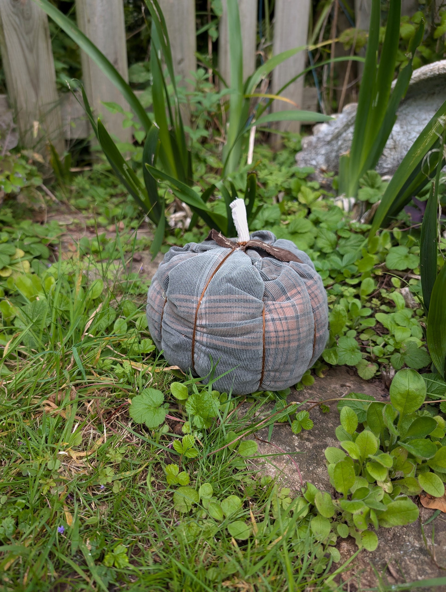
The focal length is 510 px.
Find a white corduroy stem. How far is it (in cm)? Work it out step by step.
Position in the image: (240, 219)
Endpoints: (236, 199), (244, 242)
Size in pixels = sqrt((244 - 236)^2 + (242 - 199)^2) = 44 px
Physical size ≈ 4.7 cm
Depth = focal length * physical size / size in pixels = 510 * 4.7 / 44 = 54.5 cm
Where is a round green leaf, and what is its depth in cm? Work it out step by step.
Position in the image: (407, 391)
Endpoints: (406, 414), (409, 368)
Size in pixels = sqrt((409 - 406)^2 + (414 - 368)^2) = 46 px
Physical size ≈ 4.1 cm
Depth = focal length * physical size / size in pixels = 510 * 4.1 / 46 = 45.5 cm
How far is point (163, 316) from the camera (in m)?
0.499
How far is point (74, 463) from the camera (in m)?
0.442
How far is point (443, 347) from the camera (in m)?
0.472
